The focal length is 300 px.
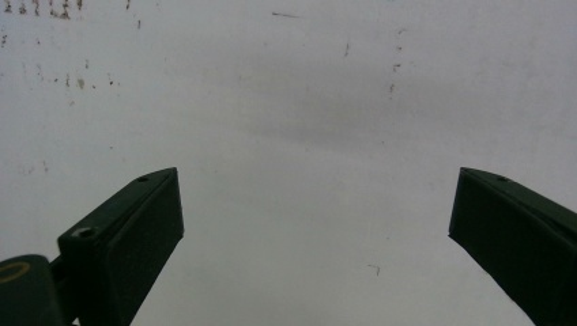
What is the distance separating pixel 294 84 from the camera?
0.168 m

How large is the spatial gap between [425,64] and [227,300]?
18.9 centimetres

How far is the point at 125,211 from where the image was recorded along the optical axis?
0.226 ft

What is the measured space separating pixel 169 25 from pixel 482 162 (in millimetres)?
194

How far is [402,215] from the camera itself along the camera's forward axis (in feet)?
0.556

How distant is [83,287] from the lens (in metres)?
0.060

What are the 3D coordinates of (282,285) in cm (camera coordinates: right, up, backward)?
(-0.4, -8.0, -19.0)

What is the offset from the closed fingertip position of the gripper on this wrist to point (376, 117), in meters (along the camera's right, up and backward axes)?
(0.040, 0.031, -0.051)

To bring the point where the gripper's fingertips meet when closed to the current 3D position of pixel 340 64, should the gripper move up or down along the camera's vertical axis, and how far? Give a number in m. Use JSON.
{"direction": "up", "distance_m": 0.060}

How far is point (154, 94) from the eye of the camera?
7.25 inches

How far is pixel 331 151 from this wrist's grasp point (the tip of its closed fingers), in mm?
62

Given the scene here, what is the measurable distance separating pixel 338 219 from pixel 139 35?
0.539 ft

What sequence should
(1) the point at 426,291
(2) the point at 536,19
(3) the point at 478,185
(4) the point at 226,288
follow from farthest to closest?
(4) the point at 226,288 > (1) the point at 426,291 > (2) the point at 536,19 > (3) the point at 478,185

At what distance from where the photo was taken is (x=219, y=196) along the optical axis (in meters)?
0.187

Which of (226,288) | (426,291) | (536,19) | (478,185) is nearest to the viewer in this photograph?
(478,185)

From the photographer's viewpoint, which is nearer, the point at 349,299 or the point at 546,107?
the point at 546,107

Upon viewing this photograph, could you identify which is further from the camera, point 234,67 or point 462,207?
point 234,67

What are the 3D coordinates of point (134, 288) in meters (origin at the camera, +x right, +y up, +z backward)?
(-0.037, -0.030, -0.070)

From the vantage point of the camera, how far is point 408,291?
0.577 feet

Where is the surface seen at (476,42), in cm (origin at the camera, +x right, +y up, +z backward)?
(9.5, 6.1, -14.8)

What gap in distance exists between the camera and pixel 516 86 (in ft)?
0.487

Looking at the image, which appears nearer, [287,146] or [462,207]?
[462,207]

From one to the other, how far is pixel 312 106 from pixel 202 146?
0.072 metres

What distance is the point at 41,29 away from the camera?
191 mm

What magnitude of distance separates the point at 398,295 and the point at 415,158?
0.084 metres

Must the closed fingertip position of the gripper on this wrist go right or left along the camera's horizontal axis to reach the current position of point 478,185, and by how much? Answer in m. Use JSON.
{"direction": "right", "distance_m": 0.046}

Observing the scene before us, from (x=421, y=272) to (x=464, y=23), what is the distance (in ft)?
0.451
